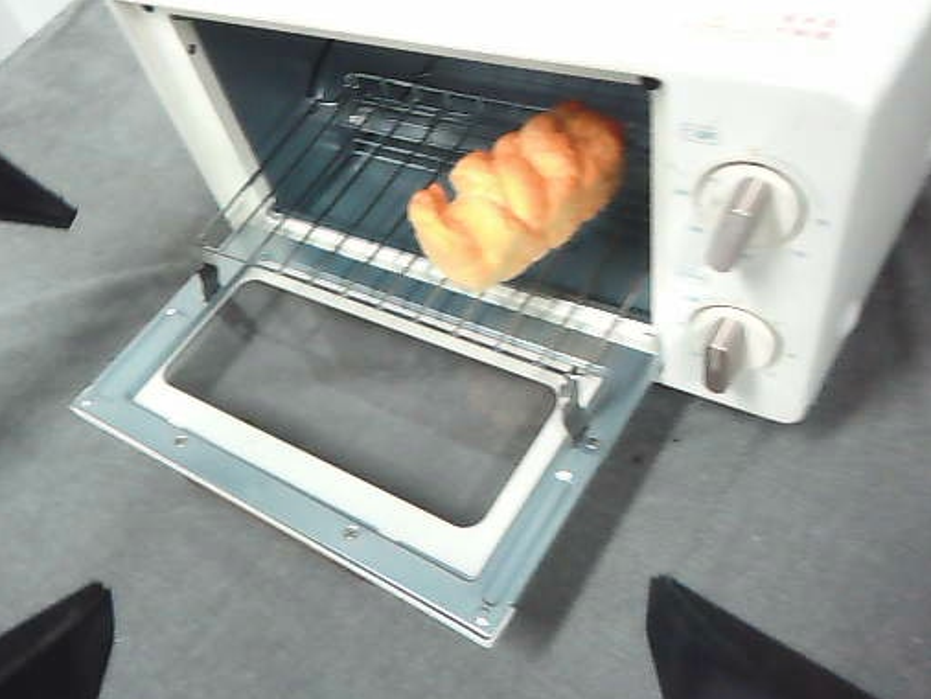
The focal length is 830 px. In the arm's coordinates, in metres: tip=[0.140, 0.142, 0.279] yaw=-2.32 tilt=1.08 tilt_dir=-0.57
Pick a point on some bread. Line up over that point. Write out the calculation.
Bread: at (523, 190)
Going straight down, the gripper lands: below the picture
Offset right in the picture ≈ 0.023 m
Offset up in the picture ≈ 0.258 m
Picture right, in the arm's axes = (cos(yaw), sin(yaw)) = (cos(-2.32), sin(-2.32)) = (-0.681, -0.732)
Picture up, in the arm's axes = (-sin(yaw), cos(yaw)) = (0.732, -0.681)
Move = offset right * picture right + offset up * picture up = 0.023 * (-0.681, -0.732) + 0.258 * (0.732, -0.681) = (0.173, -0.193) m
Target = tip + move = (0.140, 0.142) + (0.173, -0.193) = (0.313, -0.051) m
Distance to move = sqrt(0.173^2 + (-0.193)^2) = 0.259 m
Lined up before moving (within 0.02 m)? 0.259 >= 0.02, so no
